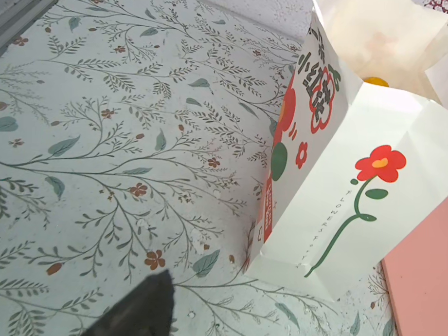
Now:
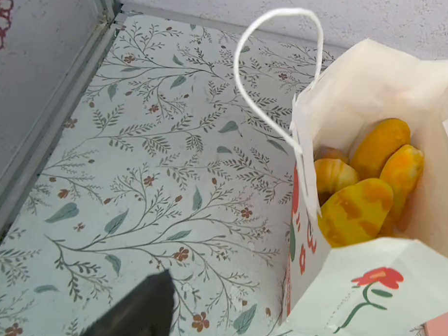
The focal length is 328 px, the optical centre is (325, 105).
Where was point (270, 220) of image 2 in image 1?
[238, 173]
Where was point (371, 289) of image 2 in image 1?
[366, 191]
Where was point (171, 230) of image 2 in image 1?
[129, 164]
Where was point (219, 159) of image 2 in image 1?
[187, 109]
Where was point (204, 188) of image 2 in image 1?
[169, 132]
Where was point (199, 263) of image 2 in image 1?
[158, 201]
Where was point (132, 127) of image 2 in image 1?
[93, 61]
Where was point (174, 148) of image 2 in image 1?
[139, 89]
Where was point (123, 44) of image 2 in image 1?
out of view
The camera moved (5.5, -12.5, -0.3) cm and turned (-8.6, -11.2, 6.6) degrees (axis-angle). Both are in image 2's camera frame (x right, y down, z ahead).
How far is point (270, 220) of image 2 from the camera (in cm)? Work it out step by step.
Match in image 1: (238, 173)
Lens distortion: small, but non-square pixels can throw off triangulation
Estimated depth ≈ 45.7 cm
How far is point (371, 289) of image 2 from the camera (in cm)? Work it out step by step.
Match in image 1: (366, 191)
Lens distortion: small, but non-square pixels can throw off triangulation
Estimated depth ≈ 27.1 cm
